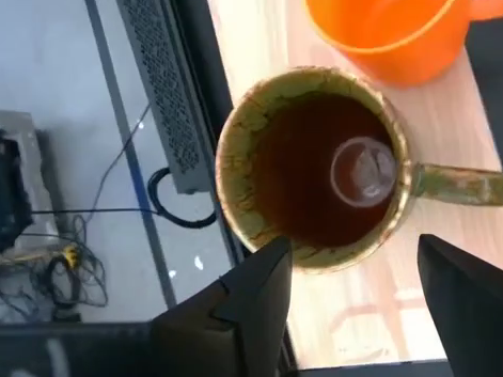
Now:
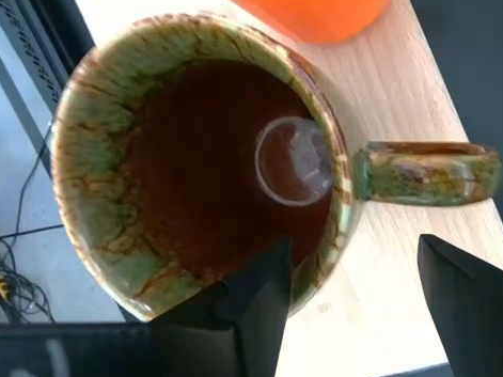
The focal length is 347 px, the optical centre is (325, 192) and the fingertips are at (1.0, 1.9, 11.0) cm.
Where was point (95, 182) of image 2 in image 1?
[237, 161]
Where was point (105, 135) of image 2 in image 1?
[249, 132]
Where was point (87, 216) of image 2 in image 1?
[229, 182]
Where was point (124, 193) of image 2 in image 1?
[251, 172]
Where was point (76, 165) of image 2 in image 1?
[231, 148]
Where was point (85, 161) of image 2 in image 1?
[236, 147]
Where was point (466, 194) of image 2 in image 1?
[485, 199]
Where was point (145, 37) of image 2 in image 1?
[293, 76]
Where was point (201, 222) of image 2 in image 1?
[292, 205]
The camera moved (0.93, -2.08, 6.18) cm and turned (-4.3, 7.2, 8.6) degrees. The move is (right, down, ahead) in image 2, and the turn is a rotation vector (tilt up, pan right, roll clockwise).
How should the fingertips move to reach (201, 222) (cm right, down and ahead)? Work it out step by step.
Same point in image 1: (292, 205)
Lens distortion: small
Without the rotation = (292, 205) rotated by (4.3, -7.2, -8.6) degrees = (248, 187)
Disparity in x = 248 - 201 = 47 px
Pixels from centre = 248 - 325 = -77 px
Depth = (focal length * move right - pixels from centre * move ahead) / disparity = (347 * 0.93 - (-77) * 6.18) / 47 = (322.71 - (-475.86)) / 47 = 798.57 / 47 = 17.0 cm
Right of the camera = (x - centre x) * depth / focal length = (201 - 325) * 17.0 / 347 = -6.1 cm
Down from the camera = (y - centre y) * depth / focal length = (222 - 192) * 17.0 / 347 = 1.5 cm
From the fingertips = (right, down, depth) - fingertips = (-6.1, 1.5, 17.0) - (1.0, 1.9, 11.0) = (-7.1, -0.4, 6.0) cm
Between the fingers? no
